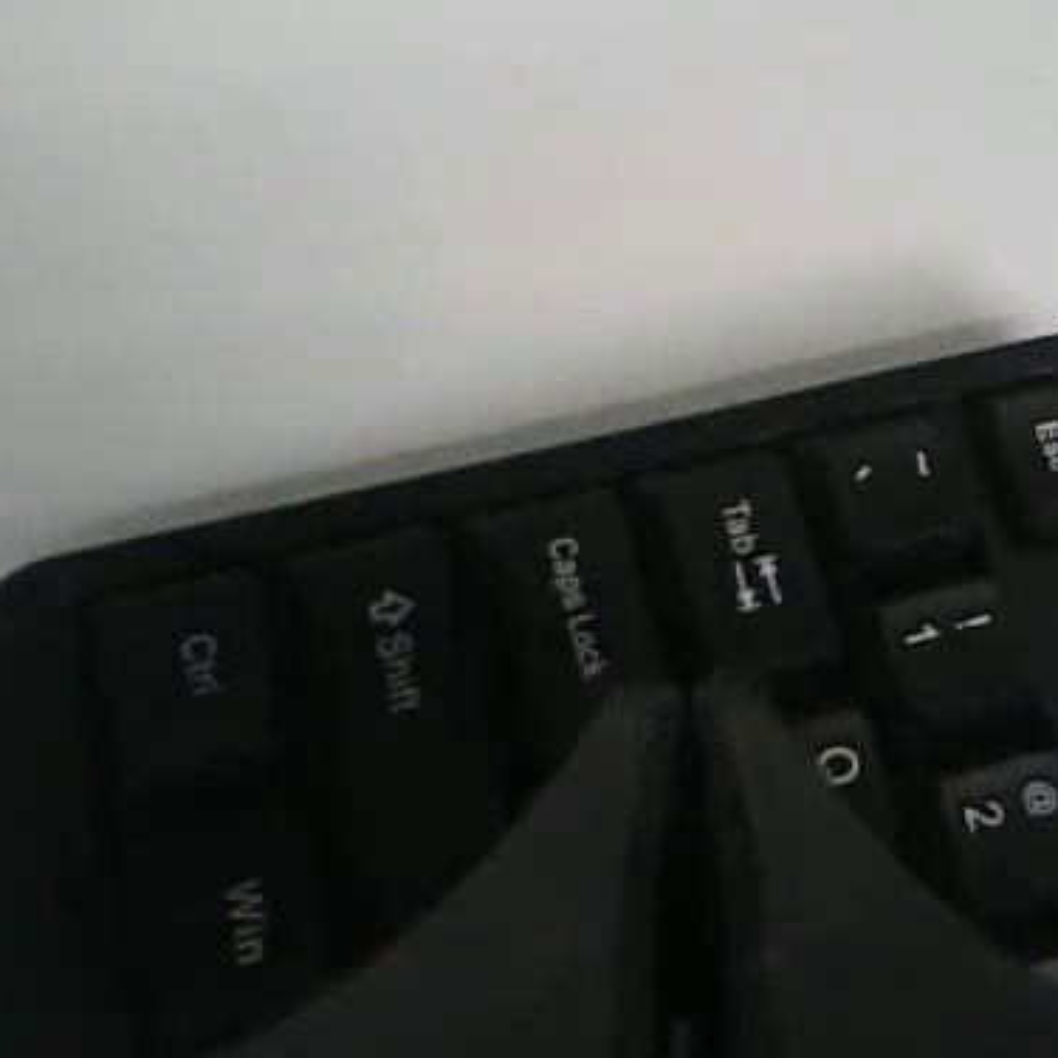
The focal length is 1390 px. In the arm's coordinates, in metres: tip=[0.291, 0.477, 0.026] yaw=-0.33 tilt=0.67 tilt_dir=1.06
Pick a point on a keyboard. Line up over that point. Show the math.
Keyboard: at (472, 627)
Where the gripper would land: (628, 857)
Error right in the picture ~ -0.019 m
Error up in the picture ~ 0.022 m
Picture right, in the arm's axes = (cos(yaw), sin(yaw)) = (cos(-0.33), sin(-0.33)) = (0.946, -0.324)
Picture up, in the arm's axes = (-sin(yaw), cos(yaw)) = (0.324, 0.946)
Move = error right * picture right + error up * picture up = -0.019 * (0.946, -0.324) + 0.022 * (0.324, 0.946) = (-0.011, 0.027) m
New position = tip + move = (0.291, 0.477) + (-0.011, 0.027) = (0.280, 0.504) m
Length of the move = sqrt((-0.011)**2 + 0.027**2) = 0.029 m
Lined up to begin with (within 0.02 m)? 0.029 >= 0.02, so no
